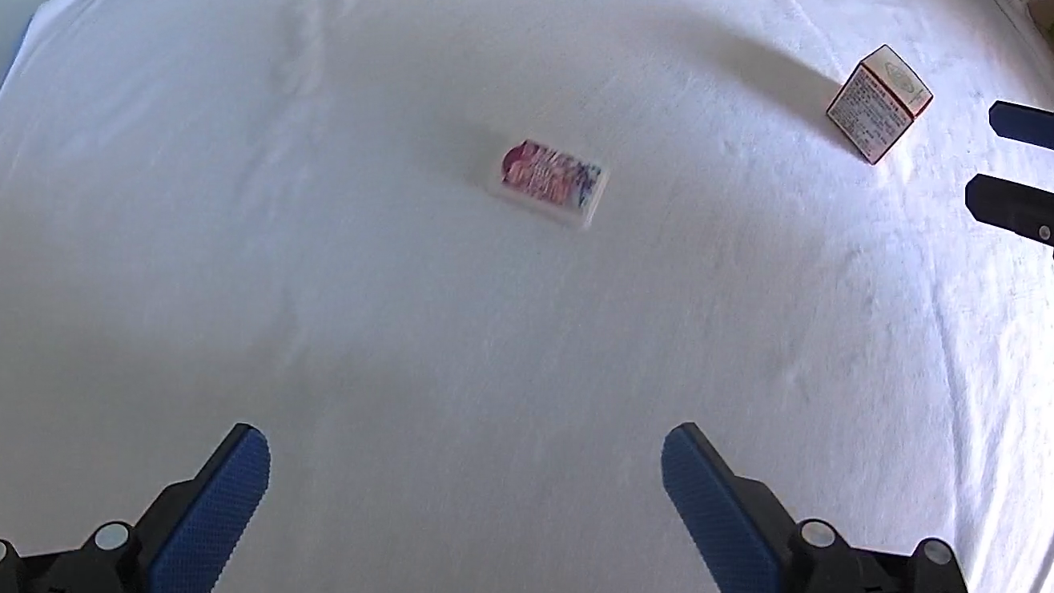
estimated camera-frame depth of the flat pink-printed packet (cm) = 19.3
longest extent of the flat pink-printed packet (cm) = 4.3
